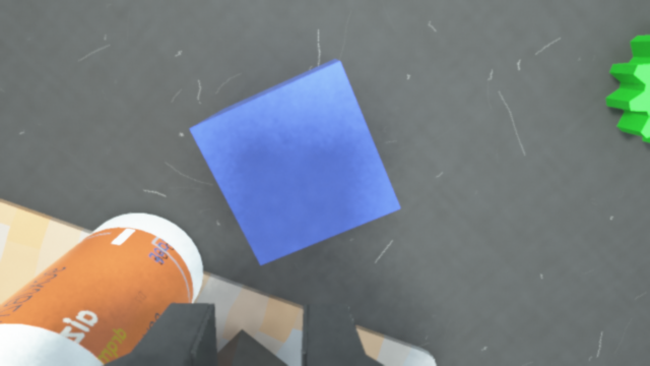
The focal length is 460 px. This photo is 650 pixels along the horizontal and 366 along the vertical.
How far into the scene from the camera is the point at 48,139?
6.98 inches

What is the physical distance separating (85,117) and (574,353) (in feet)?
0.76

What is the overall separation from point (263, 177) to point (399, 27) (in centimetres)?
7.9

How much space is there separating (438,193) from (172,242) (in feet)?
0.35

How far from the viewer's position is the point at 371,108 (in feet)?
0.57

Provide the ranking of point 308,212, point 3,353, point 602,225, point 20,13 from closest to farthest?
point 3,353 → point 308,212 → point 20,13 → point 602,225

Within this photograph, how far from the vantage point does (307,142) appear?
0.13 metres

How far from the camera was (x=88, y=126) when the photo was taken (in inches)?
6.93

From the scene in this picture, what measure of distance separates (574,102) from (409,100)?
6.3 cm

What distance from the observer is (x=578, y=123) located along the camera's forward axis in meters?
0.18

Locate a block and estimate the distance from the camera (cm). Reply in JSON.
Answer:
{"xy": [297, 163], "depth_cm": 13.3}

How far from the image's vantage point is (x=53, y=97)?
17.3 centimetres

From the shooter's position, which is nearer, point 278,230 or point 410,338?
point 278,230

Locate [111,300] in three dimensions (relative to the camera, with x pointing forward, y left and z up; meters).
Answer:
(0.128, 0.060, -0.033)

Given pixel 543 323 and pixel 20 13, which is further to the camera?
pixel 543 323

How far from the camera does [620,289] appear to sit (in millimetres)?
197

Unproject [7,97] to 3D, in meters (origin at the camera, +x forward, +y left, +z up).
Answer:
(0.173, 0.120, 0.033)

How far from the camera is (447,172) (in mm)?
182
